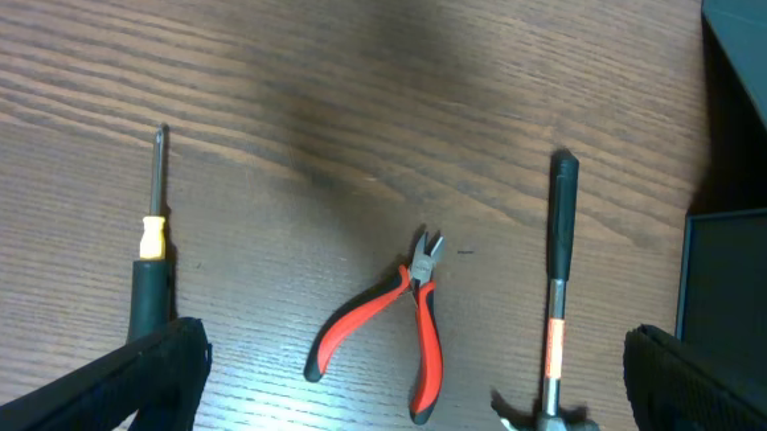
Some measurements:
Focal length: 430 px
Setting something down next to the red pliers at x=413, y=278 but not between the screwdriver at x=152, y=267 and the red pliers at x=413, y=278, which side of the red pliers at x=413, y=278 should it go, left or right? -> right
Does nudging the screwdriver at x=152, y=267 toward the left edge of the picture mean closing in on the red pliers at x=413, y=278 sideways? -> no
